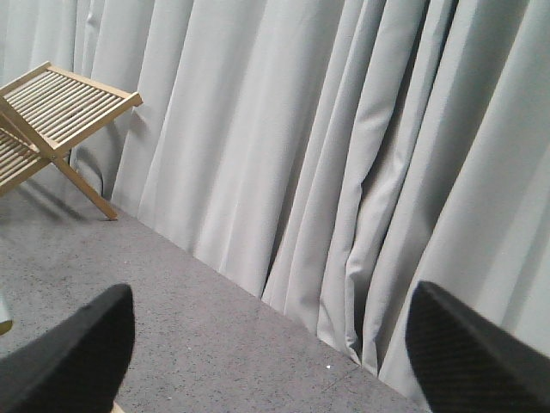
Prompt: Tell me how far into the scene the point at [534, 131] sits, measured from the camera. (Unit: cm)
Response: 50.4 centimeters

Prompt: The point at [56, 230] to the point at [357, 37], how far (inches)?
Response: 24.9 inches

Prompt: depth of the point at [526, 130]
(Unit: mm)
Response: 504 millimeters

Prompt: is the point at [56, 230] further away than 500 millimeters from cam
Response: yes

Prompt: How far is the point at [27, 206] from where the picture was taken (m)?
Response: 0.870 meters

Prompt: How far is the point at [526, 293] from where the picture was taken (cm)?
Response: 52.7 centimeters

